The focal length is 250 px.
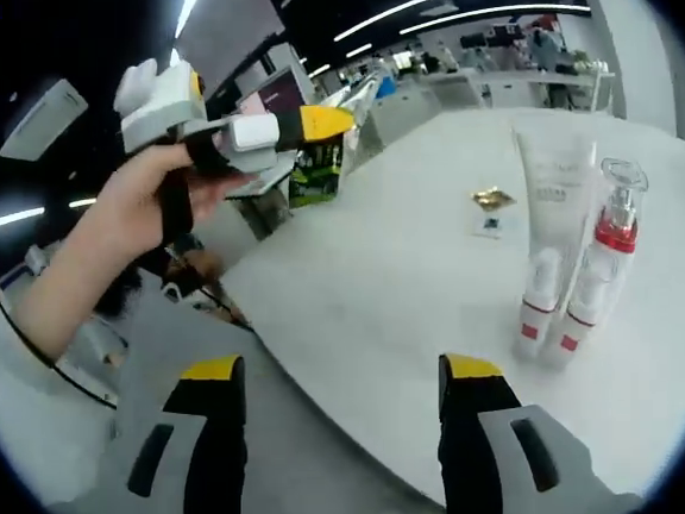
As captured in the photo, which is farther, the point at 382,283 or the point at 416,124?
the point at 416,124

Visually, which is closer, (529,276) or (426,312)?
(529,276)

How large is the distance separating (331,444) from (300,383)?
0.086m

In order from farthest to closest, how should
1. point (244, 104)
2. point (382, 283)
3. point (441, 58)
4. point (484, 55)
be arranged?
point (441, 58) > point (484, 55) > point (244, 104) > point (382, 283)

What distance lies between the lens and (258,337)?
1.191 feet

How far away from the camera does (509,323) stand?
214 millimetres

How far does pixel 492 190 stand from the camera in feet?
1.277

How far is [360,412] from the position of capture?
0.699 ft

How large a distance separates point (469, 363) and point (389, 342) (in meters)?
0.181

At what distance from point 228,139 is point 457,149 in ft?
2.065

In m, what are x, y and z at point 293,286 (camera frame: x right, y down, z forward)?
(-0.084, 0.050, 0.421)

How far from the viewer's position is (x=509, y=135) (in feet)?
1.792

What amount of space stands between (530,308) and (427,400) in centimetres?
12.3

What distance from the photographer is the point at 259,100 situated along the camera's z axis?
659 millimetres

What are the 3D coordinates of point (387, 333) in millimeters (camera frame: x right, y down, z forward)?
(51, 88, 275)

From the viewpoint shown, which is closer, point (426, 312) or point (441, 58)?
point (426, 312)

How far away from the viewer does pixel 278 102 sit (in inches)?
24.65

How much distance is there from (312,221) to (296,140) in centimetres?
42.5

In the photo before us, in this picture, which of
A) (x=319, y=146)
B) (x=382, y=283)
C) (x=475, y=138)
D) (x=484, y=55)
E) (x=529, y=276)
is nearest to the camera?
(x=529, y=276)

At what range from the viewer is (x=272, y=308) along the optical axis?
396 millimetres

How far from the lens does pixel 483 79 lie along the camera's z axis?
1.661 meters

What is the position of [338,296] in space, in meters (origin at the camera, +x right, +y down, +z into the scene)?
(-0.006, 0.057, 0.356)
